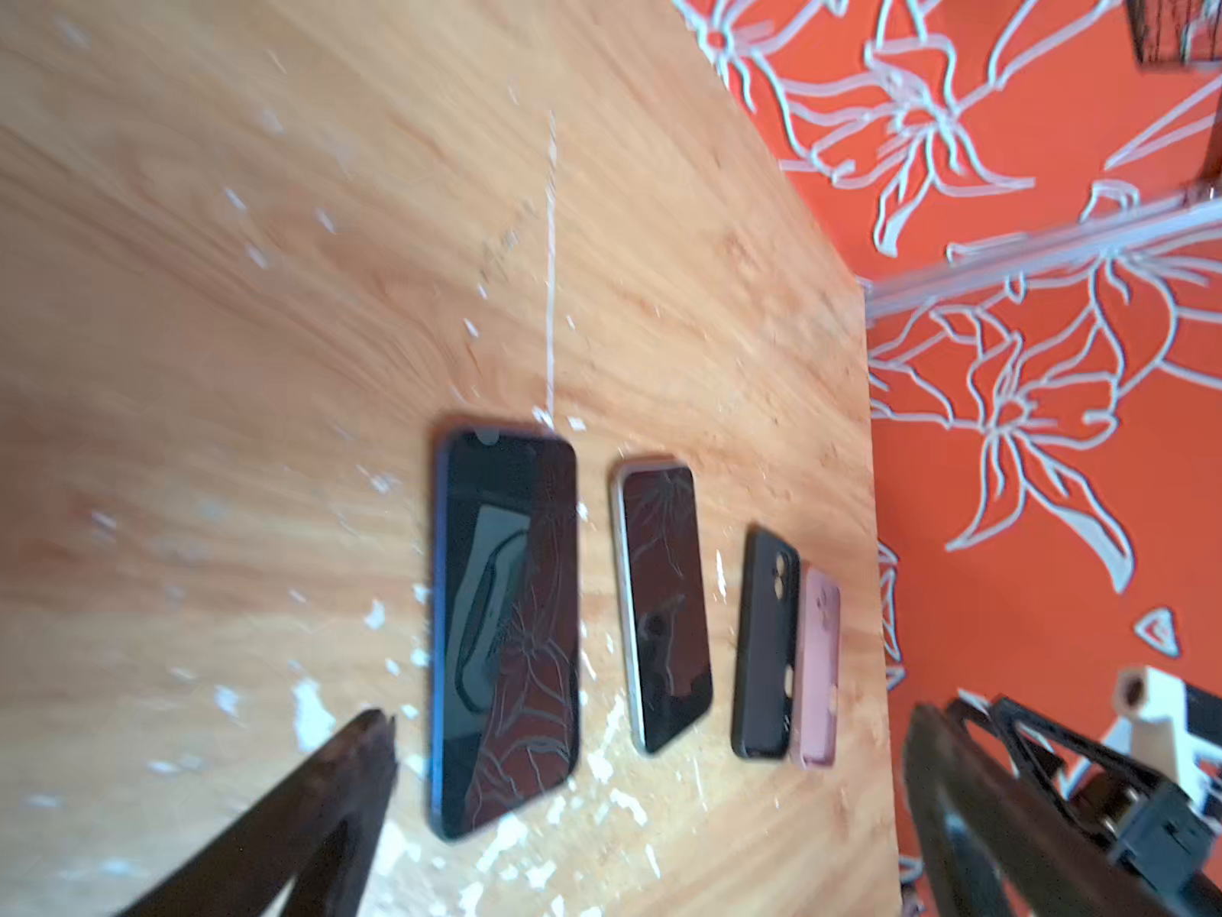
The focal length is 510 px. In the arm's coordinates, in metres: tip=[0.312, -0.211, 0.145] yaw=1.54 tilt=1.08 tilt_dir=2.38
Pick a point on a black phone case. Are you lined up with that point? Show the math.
Black phone case: pixel (769, 616)
Going straight down, the gripper lands at: (338, 666)
Gap right in the image ≈ 0.309 m
Gap up in the image ≈ 0.002 m
Image right, in the arm's axes = (cos(yaw), sin(yaw)) = (cos(1.54), sin(1.54)) = (0.031, 1.000)
Image up, in the arm's axes = (-sin(yaw), cos(yaw)) = (-1.000, 0.031)
Move = gap right × image right + gap up × image up = 0.309 × (0.031, 1.000) + 0.002 × (-1.000, 0.031) = (0.008, 0.309) m
Target = tip + move = (0.312, -0.211) + (0.008, 0.309) = (0.320, 0.098) m
Distance to move = √(0.008² + 0.309²) = 0.309 m
Lined up (within 0.02 m)? 0.309 ≥ 0.02, so no
